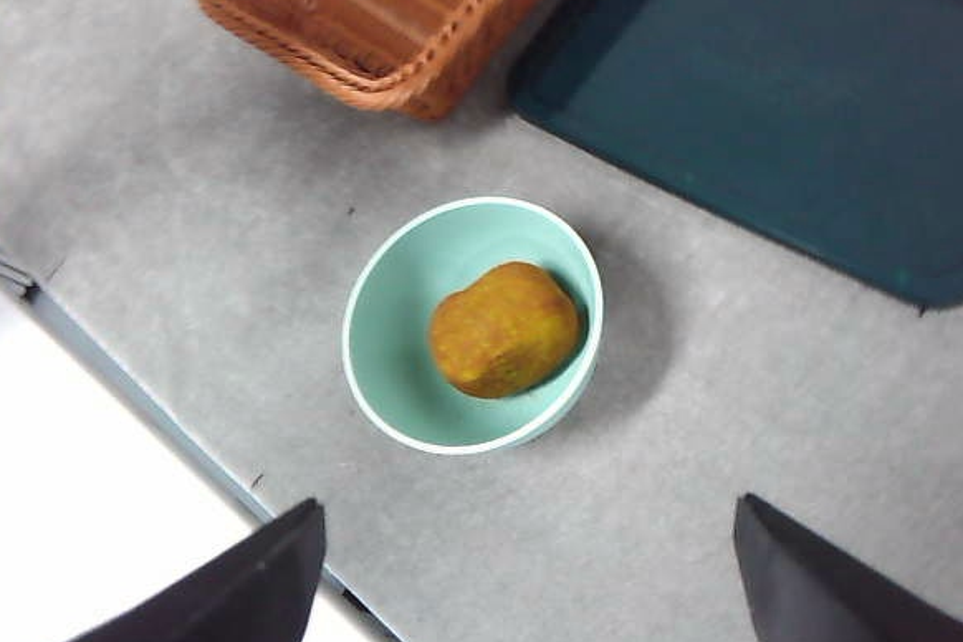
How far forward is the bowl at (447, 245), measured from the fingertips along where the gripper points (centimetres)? 25.0 centimetres
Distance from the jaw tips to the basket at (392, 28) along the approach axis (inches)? 15.6 inches
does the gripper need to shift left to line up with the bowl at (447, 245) yep
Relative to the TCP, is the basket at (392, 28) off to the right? nope
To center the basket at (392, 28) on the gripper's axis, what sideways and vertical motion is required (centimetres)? 8.4 centimetres to the left, then 8.5 centimetres up
